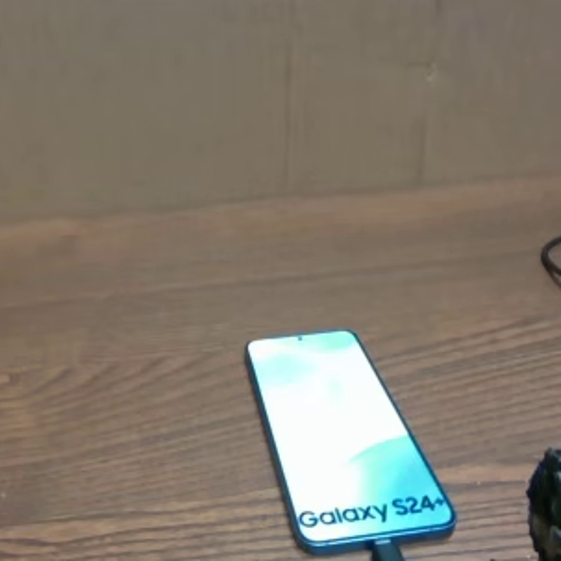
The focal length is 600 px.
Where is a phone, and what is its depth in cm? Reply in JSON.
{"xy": [361, 491], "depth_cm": 29.2}
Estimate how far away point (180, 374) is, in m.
0.390
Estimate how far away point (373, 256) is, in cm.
51.4
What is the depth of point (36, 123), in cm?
58.1
